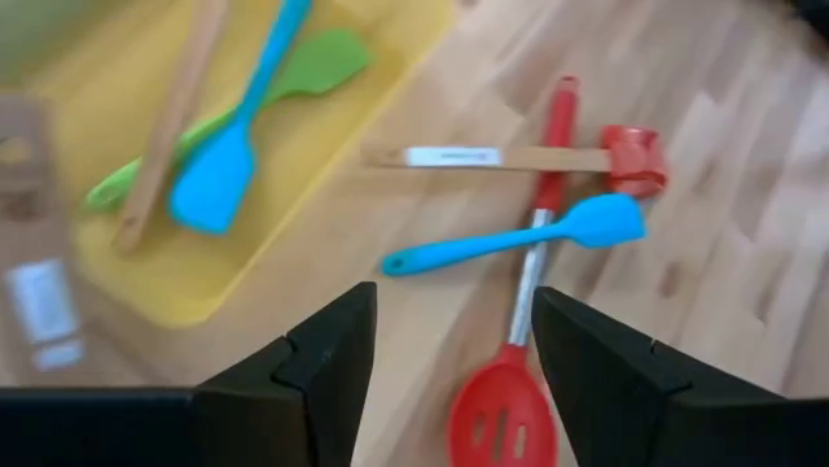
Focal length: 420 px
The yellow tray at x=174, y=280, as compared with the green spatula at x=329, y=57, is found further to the left in the image.
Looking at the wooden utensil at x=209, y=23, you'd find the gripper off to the right in this shot.
